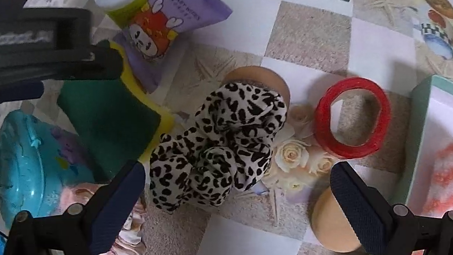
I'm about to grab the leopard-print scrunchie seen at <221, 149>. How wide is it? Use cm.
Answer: About 5.5 centimeters
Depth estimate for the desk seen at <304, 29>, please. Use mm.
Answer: About 171 millimeters
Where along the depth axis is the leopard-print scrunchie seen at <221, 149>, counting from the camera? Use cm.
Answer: About 12.2 centimeters
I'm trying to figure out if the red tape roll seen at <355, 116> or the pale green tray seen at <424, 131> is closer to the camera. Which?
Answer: The pale green tray
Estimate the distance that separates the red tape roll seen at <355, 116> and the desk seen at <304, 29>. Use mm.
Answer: About 80 millimeters
